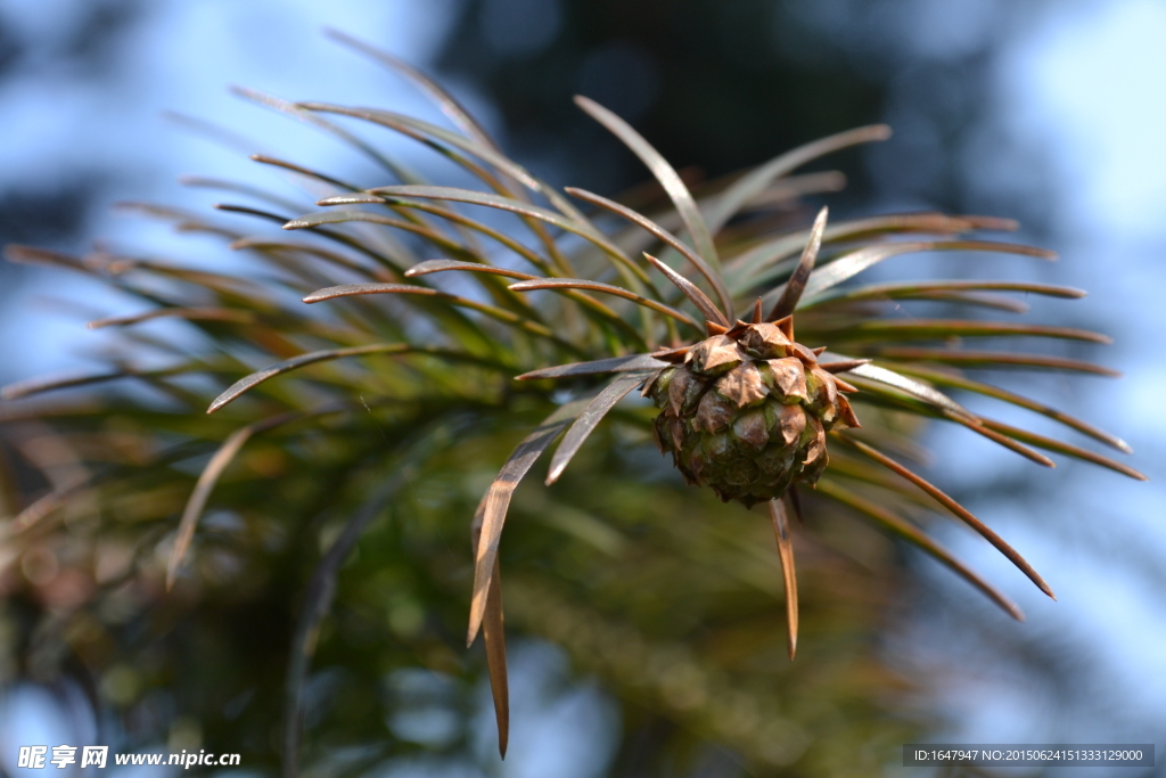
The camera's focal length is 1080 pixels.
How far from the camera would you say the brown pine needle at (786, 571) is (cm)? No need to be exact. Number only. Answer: 18
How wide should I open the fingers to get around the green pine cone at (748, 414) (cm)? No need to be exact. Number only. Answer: 3
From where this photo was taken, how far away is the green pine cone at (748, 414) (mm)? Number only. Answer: 158
